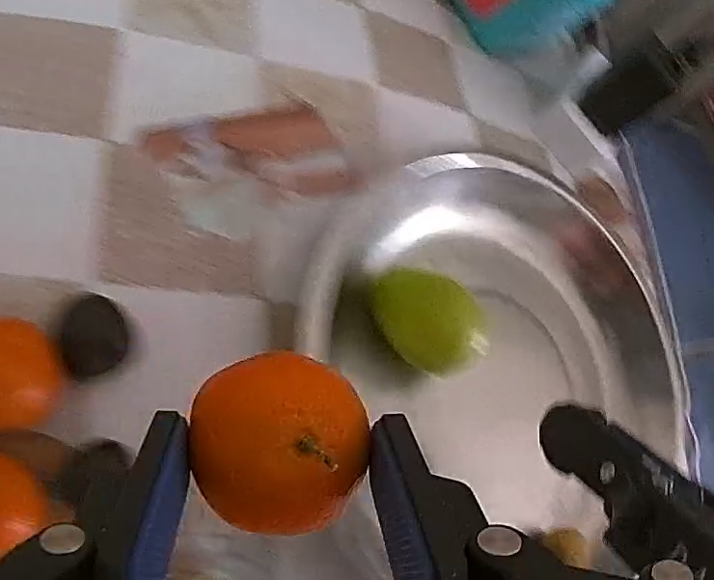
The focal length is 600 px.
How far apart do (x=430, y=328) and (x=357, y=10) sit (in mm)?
200

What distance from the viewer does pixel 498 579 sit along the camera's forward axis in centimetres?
7.2

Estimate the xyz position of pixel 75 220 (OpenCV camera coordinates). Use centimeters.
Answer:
(-10.4, -2.6, 20.2)

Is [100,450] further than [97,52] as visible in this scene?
No

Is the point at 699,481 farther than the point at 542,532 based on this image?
Yes

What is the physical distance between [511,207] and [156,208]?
0.586 ft

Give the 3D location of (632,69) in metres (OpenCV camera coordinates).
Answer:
(0.170, -0.128, 0.313)

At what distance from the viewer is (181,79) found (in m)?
0.245

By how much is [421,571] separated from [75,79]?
0.751ft

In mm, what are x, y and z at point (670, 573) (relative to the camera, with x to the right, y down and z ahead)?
(47, 41, 71)

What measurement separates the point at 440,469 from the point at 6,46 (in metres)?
0.262

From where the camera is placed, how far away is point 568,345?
0.312 m

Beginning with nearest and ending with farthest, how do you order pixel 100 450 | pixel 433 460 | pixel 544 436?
pixel 100 450 → pixel 544 436 → pixel 433 460

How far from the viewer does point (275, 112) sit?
264mm

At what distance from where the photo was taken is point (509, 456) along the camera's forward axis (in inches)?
10.57

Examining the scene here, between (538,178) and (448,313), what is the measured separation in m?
0.108

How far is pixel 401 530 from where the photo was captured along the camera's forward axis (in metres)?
0.092

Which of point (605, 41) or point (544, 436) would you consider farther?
point (605, 41)

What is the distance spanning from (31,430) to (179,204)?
105 millimetres

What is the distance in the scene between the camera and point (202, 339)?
0.699 feet

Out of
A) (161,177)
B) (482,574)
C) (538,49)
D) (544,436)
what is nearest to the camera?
(482,574)

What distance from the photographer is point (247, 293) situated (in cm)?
22.9

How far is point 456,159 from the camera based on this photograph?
0.267 metres
